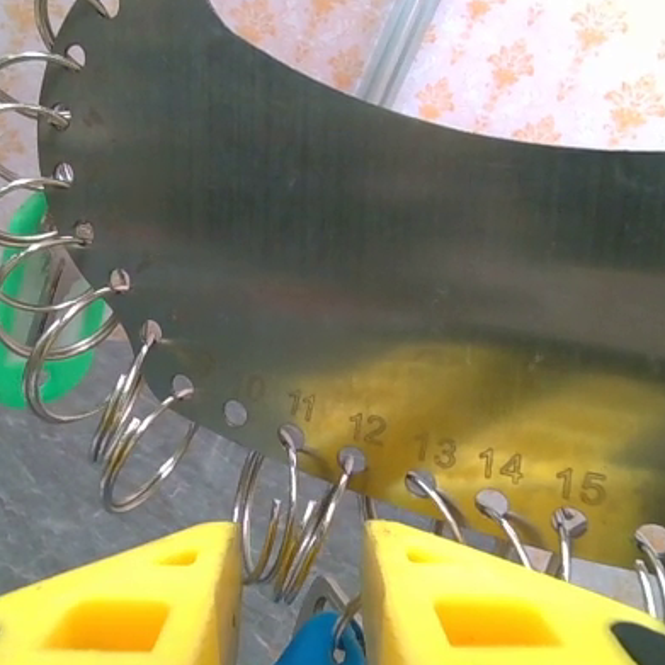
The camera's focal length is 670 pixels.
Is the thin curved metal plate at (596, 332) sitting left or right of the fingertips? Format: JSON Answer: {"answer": "right"}
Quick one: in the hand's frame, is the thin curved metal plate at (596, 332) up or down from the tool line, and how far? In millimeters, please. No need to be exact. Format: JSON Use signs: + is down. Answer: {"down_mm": -31}
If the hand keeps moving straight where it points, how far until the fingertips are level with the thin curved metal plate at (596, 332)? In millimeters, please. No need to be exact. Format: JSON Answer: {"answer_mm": 7}
